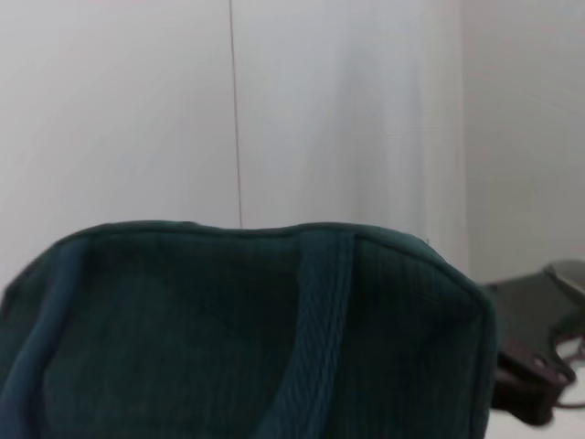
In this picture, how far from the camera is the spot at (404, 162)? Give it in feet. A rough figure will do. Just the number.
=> 4
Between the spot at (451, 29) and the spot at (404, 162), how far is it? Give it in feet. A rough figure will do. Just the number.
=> 2
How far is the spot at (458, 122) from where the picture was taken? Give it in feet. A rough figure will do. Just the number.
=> 5
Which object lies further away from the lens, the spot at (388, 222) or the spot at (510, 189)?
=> spot at (510, 189)
